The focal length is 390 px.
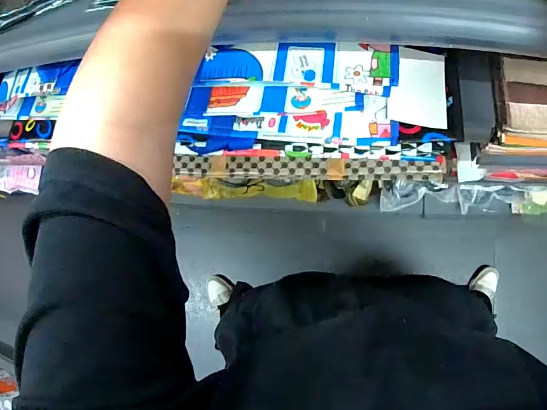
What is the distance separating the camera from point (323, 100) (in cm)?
50.9

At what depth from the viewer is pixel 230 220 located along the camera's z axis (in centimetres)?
135.3

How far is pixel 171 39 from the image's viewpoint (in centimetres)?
20.6

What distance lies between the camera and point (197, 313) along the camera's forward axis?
4.771 ft

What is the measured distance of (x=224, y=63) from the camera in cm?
43.0

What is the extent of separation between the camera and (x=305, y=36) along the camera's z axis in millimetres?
407

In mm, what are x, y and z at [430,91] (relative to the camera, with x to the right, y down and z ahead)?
(209, -153, 480)

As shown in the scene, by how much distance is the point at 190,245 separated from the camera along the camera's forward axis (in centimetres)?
138.4

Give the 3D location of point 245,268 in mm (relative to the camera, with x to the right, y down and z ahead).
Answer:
(-107, 232, 1436)

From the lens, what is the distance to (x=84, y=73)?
0.196 metres

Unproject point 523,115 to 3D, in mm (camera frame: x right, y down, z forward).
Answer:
(375, -133, 495)

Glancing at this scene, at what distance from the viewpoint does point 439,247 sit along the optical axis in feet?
4.023
